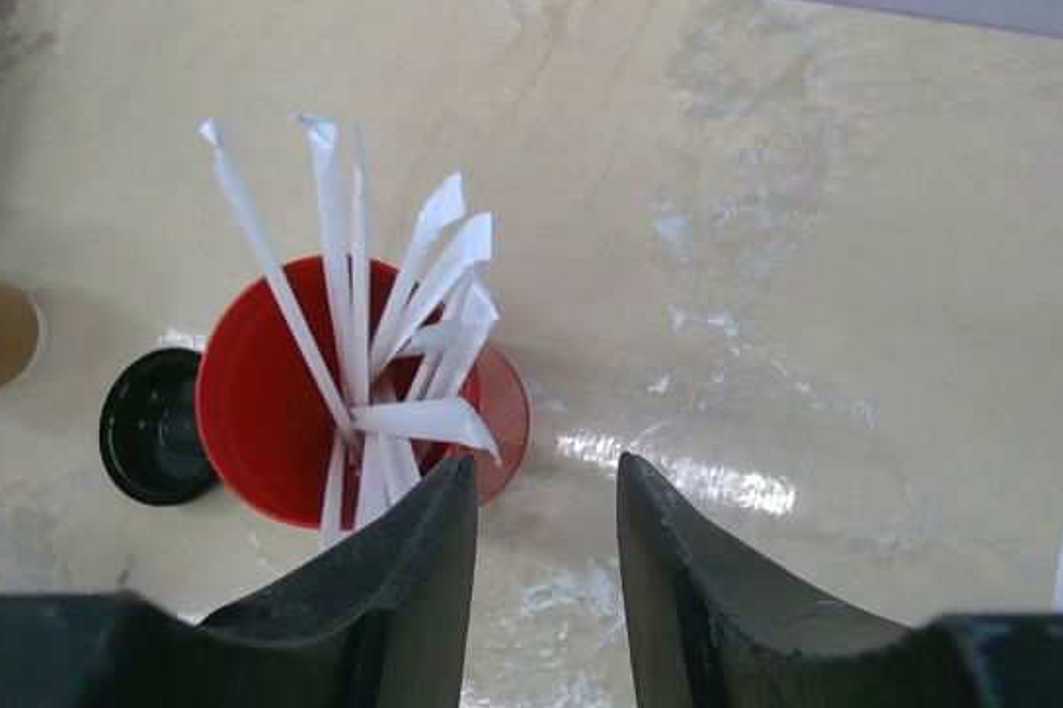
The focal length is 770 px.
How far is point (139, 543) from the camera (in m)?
0.444
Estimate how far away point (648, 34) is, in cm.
45.1
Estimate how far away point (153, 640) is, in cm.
3.6
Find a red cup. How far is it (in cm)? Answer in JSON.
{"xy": [266, 424], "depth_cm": 32.1}
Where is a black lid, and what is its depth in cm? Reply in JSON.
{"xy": [157, 463], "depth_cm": 44.0}
